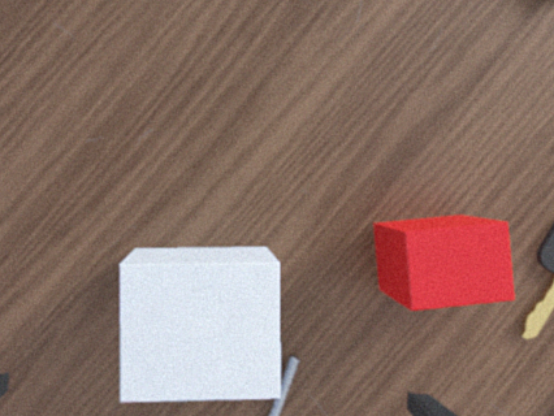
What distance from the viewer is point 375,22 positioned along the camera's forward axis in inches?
9.25

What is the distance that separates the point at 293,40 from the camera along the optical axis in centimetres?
23.1

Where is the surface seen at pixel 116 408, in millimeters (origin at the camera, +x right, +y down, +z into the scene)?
(-65, 81, 231)

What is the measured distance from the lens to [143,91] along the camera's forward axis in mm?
225

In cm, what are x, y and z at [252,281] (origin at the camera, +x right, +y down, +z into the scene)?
(-0.8, 2.4, 19.1)

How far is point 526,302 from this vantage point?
0.817 feet

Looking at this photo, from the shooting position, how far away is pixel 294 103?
23.3 centimetres

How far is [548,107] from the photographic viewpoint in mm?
246

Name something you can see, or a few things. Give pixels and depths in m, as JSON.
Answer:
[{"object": "block", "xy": [199, 324], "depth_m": 0.189}]

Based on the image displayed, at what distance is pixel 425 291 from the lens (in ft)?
0.668

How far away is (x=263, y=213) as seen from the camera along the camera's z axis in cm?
23.4
